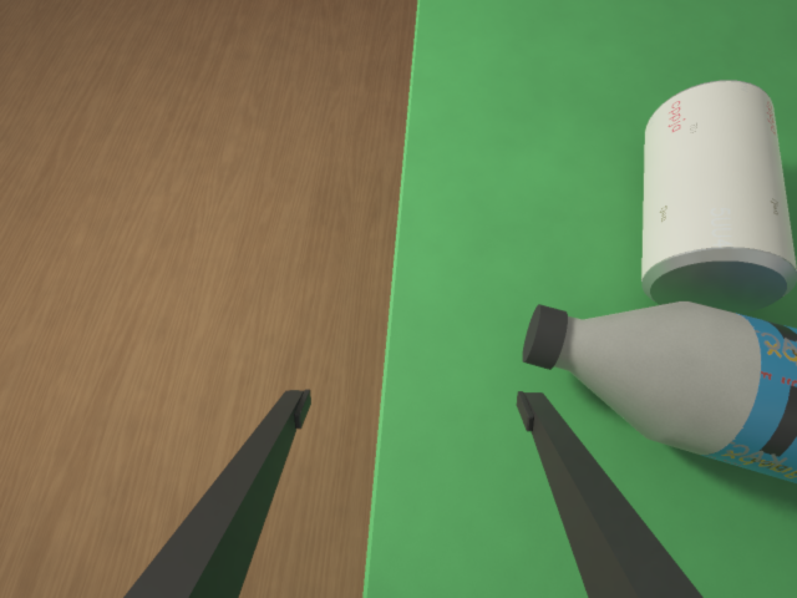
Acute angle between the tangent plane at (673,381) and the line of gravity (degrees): 49
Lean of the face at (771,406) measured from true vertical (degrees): 61
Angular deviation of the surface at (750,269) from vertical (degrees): 1
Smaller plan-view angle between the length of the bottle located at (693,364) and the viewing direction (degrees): 71
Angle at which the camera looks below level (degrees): 64
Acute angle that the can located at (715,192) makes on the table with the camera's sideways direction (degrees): 76
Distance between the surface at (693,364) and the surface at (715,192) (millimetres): 96
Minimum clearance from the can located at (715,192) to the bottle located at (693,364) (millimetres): 16
